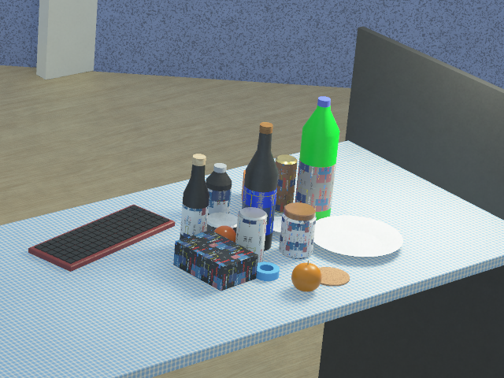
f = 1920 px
**Checking: how far is the bottle at (262, 180) from my camera right now?
A) 4.35 metres B) 2.33 metres**
A)

**How much distance separates the camera from the box at (216, 260)?
A) 7.37 metres B) 4.23 metres C) 2.42 metres D) 1.39 metres**
B)

**Depth of the coaster at (334, 276) from the viewer?
A) 3.01 metres B) 4.33 metres C) 6.24 metres**
B)

**Compute the depth of point (84, 198) in camera coordinates.
A) 6.56 metres B) 29.68 metres C) 63.12 metres D) 13.96 metres**
A)

**Can you see whether the can at (285, 181) or point (311, 352) is farther from the camera?
A) point (311, 352) B) the can at (285, 181)**
A)

**Estimate the camera's range to point (319, 213).
A) 4.57 metres B) 8.41 metres**
A)

